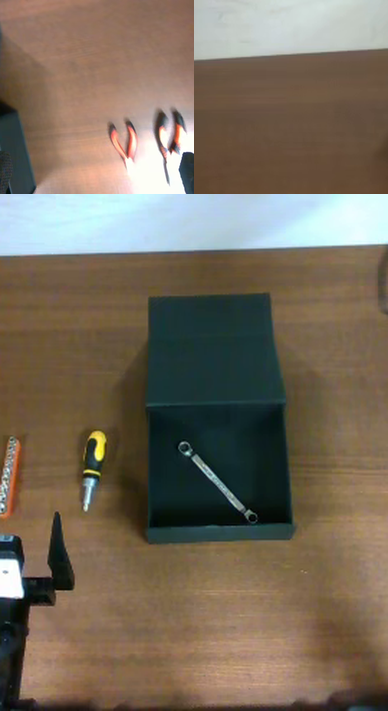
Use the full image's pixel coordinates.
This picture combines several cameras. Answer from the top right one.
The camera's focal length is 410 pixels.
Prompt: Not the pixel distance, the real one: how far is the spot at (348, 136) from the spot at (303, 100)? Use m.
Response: Best guess: 0.090 m.

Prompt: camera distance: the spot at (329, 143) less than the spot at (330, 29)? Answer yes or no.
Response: Yes.

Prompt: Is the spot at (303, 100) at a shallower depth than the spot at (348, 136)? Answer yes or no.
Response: No.

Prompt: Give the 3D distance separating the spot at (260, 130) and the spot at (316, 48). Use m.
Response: Best guess: 0.218 m.

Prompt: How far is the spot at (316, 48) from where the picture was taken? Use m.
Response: Depth: 0.625 m.

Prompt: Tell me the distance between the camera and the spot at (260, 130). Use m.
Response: Looks like 0.449 m.

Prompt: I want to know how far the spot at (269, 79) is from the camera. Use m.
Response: Approximately 0.555 m.

